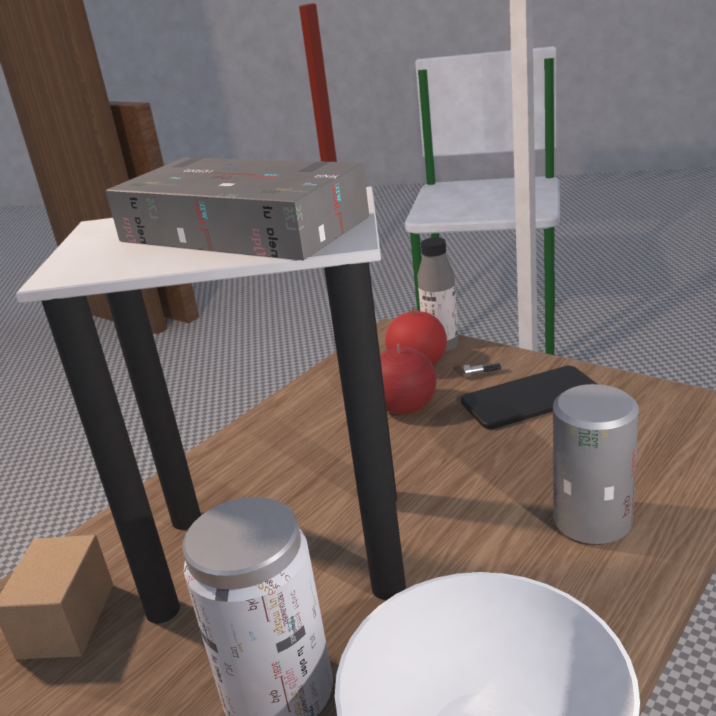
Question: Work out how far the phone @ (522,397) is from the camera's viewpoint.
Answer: It's about 87.4 centimeters away.

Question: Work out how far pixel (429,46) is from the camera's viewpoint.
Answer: It's about 393.9 centimeters away.

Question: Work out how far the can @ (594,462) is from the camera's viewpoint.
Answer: It's about 62.8 centimeters away.

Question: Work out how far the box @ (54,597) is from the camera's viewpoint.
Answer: It's about 60.8 centimeters away.

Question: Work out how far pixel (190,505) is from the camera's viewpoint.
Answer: It's about 74.6 centimeters away.

